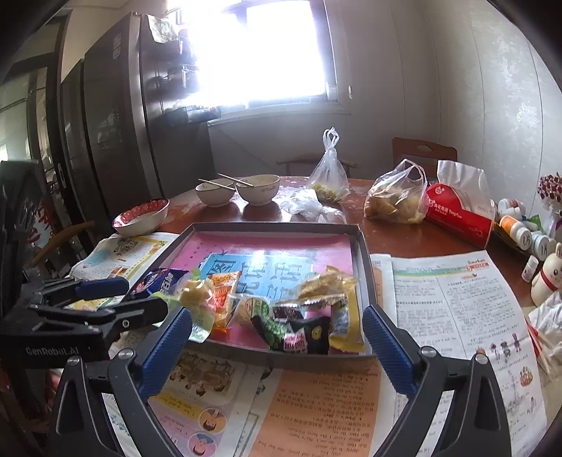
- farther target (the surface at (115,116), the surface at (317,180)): the surface at (115,116)
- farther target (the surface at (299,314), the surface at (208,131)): the surface at (208,131)
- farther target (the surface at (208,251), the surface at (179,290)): the surface at (208,251)
